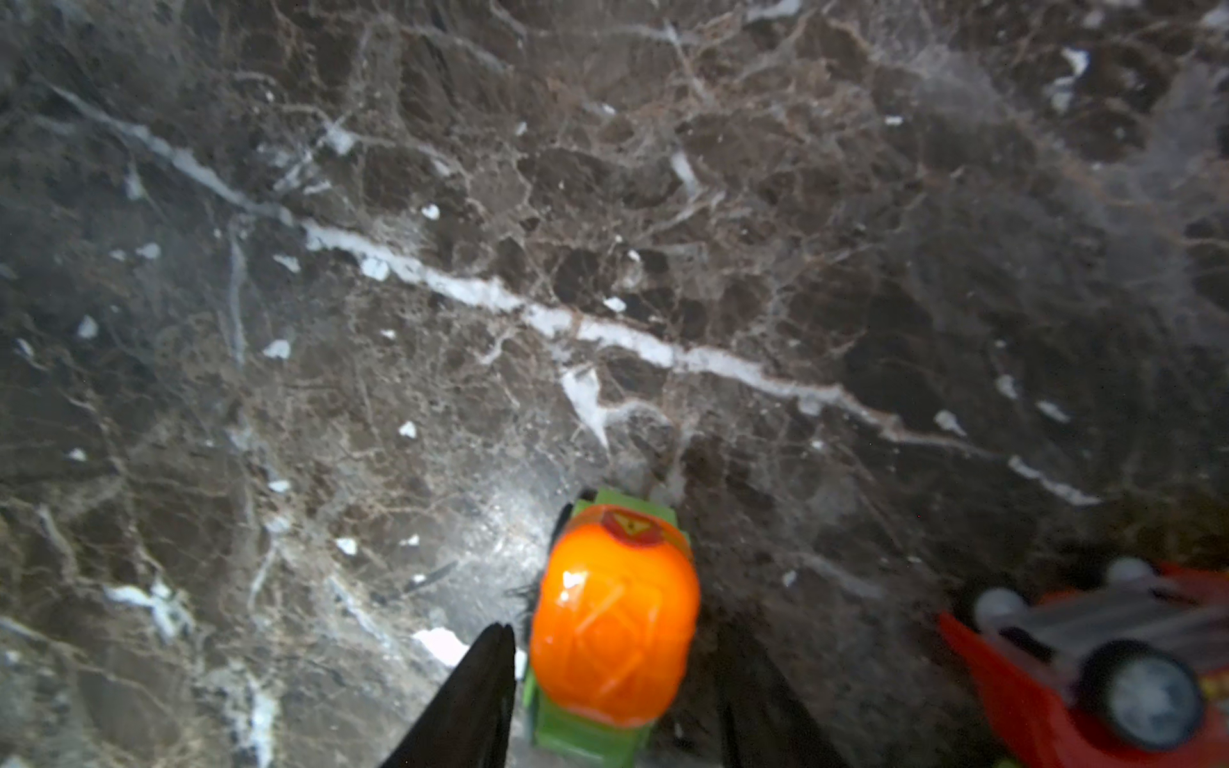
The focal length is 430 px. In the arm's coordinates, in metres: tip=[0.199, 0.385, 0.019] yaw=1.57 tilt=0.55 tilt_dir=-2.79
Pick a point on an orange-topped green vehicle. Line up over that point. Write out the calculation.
Orange-topped green vehicle: pixel (615, 625)
Spot straight below the gripper: (610, 640)
Error right in the image ≈ 0.007 m
Error up in the image ≈ 0.016 m
Image right, in the arm's axes = (cos(yaw), sin(yaw)) = (cos(1.57), sin(1.57)) = (0.001, 1.000)
Image up, in the arm's axes = (-sin(yaw), cos(yaw)) = (-1.000, 0.001)
Move = error right · image right + error up · image up = 0.007 · (0.001, 1.000) + 0.016 · (-1.000, 0.001) = (-0.016, 0.007) m
New position = tip + move = (0.199, 0.385) + (-0.016, 0.007) = (0.183, 0.392) m
Length of the move = √((-0.016)² + 0.007²) = 0.017 m
Already lined up (within 0.02 m)? 0.017 < 0.02, so yes
